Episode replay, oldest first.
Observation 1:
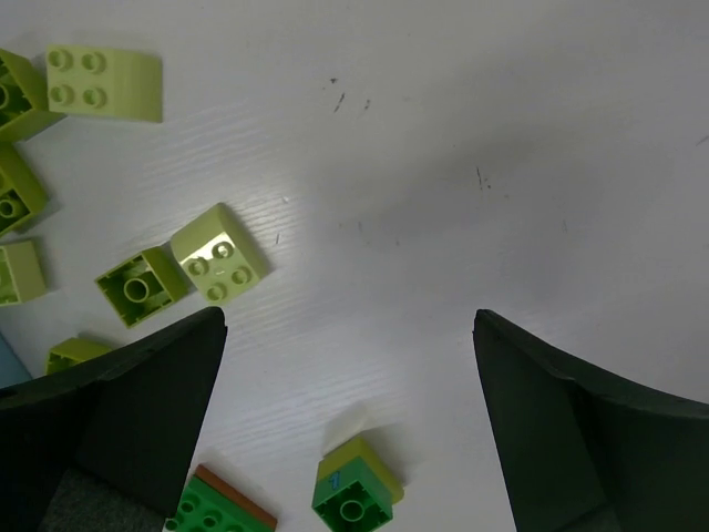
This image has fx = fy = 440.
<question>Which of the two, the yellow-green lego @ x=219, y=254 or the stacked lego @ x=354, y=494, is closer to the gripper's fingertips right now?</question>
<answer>The yellow-green lego</answer>
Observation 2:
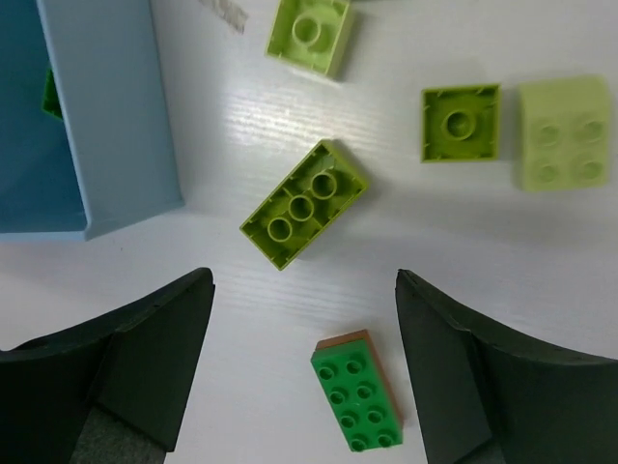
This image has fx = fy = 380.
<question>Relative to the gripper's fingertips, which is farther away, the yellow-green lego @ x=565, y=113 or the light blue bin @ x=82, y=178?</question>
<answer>The yellow-green lego</answer>
